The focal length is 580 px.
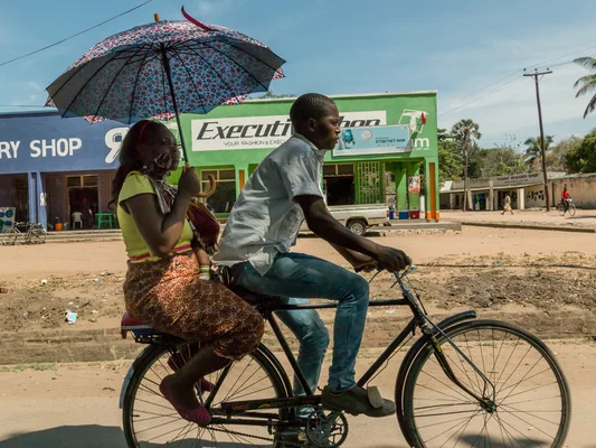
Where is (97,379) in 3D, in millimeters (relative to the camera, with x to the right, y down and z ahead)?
(-1625, 1257, 4702)

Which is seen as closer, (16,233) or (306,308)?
(306,308)

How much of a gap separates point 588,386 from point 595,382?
0.47 feet

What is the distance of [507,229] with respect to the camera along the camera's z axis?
2362 centimetres

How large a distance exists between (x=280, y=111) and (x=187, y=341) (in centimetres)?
2304

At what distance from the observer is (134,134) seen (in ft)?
8.68

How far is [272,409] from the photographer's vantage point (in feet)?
9.08

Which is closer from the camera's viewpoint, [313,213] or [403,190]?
[313,213]

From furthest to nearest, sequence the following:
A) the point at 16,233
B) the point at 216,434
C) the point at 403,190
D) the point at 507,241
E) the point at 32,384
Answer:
1. the point at 403,190
2. the point at 16,233
3. the point at 507,241
4. the point at 32,384
5. the point at 216,434

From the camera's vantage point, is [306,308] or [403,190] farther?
[403,190]

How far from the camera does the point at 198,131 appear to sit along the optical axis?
25237 millimetres

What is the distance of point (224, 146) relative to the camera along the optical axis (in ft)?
83.0

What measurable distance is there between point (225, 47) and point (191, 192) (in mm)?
1372

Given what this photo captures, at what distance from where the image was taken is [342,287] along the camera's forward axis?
2545 millimetres

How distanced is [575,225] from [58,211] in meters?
22.7

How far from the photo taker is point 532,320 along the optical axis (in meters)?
5.65

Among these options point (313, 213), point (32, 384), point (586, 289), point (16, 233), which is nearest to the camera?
point (313, 213)

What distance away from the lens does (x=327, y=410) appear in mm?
2683

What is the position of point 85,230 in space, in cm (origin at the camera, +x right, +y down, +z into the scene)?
(-926, 27, 2523)

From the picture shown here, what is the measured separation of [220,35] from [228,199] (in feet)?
77.3

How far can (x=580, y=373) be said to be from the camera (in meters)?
4.44

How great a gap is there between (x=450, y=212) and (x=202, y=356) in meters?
59.1

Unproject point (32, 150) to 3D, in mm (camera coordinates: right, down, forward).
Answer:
(-11605, -3208, 25331)
